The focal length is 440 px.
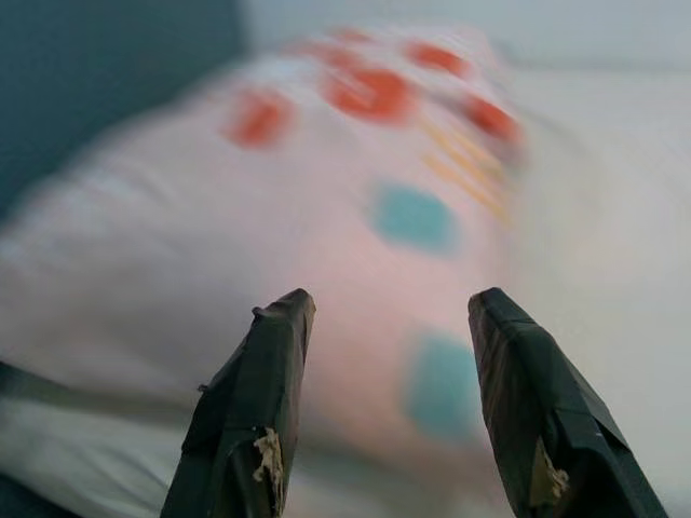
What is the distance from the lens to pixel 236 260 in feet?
0.82

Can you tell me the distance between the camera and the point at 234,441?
2.47 inches

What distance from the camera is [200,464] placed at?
0.06 m

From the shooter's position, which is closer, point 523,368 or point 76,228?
point 523,368

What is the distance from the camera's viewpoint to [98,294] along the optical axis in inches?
10.57

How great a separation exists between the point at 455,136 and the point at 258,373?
0.962ft

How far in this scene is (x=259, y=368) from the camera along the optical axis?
2.91 inches

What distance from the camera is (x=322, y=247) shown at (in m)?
0.24

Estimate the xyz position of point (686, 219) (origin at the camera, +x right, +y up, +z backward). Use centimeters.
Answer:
(33.1, 3.2, -42.1)

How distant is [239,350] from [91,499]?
1.068 feet

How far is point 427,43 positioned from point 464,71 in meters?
0.06

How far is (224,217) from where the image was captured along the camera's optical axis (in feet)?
0.85

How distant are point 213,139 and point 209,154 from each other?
0.02m

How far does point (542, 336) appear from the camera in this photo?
0.263 ft

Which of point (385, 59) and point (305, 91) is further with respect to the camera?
point (385, 59)

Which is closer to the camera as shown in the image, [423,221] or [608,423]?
[608,423]

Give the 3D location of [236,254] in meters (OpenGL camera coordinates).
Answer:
(-0.063, -0.001, -0.252)

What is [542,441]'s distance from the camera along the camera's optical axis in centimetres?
6.7

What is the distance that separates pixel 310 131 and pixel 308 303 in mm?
212

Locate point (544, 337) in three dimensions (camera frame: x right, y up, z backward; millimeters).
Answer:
(37, -16, -80)

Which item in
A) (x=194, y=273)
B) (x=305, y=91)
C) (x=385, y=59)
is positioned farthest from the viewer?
(x=385, y=59)

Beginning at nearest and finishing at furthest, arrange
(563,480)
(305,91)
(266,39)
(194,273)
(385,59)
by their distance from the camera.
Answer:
(563,480) < (194,273) < (305,91) < (385,59) < (266,39)

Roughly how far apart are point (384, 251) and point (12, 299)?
0.25 metres
